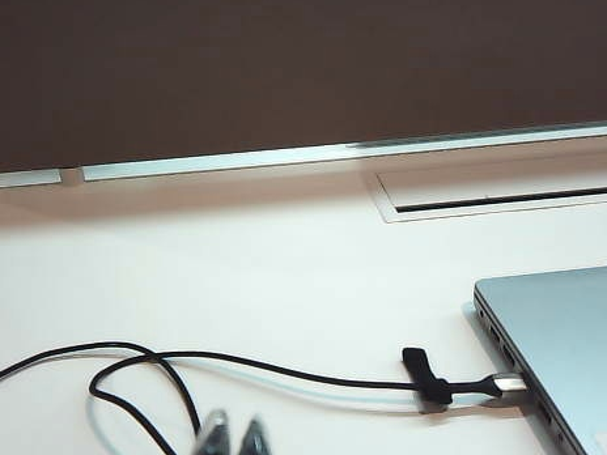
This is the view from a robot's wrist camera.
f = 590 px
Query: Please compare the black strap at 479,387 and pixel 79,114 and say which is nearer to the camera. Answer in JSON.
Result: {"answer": "black strap at 479,387"}
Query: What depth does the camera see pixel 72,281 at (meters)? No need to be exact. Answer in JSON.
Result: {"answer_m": 0.46}
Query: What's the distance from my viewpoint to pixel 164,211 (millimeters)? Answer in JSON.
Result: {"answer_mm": 562}
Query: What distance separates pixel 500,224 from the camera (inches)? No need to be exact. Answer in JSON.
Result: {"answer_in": 20}
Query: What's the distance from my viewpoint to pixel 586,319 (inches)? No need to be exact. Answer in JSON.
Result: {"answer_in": 14}
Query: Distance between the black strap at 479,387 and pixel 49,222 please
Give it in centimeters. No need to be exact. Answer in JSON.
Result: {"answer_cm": 41}
